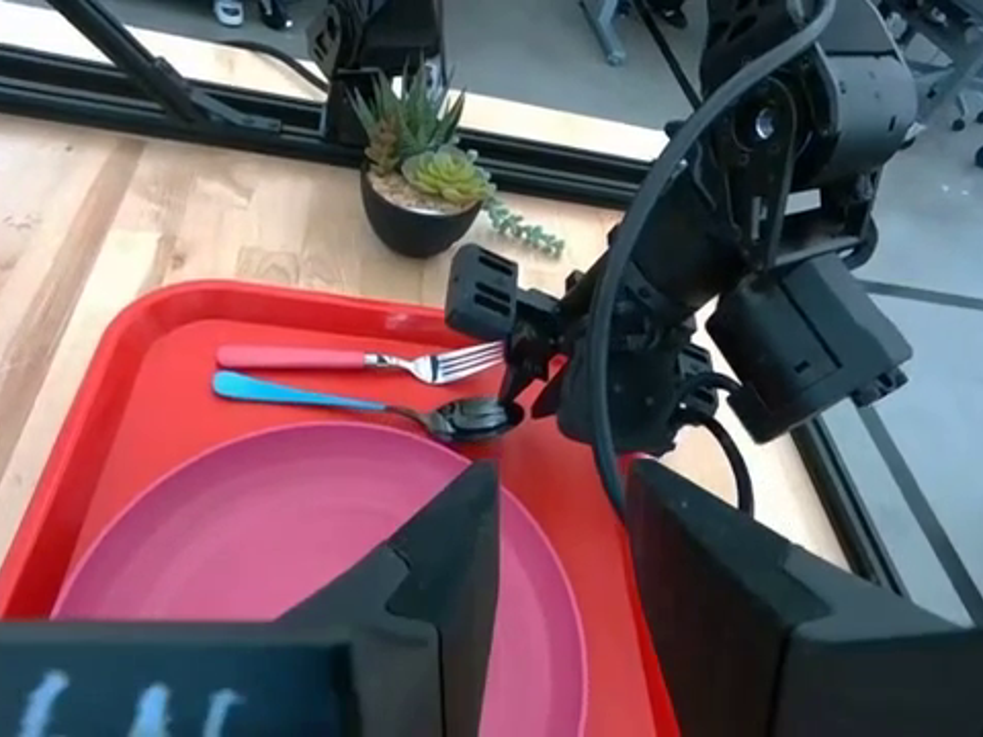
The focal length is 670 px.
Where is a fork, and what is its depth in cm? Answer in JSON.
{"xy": [445, 367], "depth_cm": 47.3}
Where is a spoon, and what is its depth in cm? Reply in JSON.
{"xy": [474, 418], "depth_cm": 43.0}
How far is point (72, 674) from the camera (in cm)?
3.6
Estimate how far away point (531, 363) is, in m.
0.372
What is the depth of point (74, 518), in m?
0.345
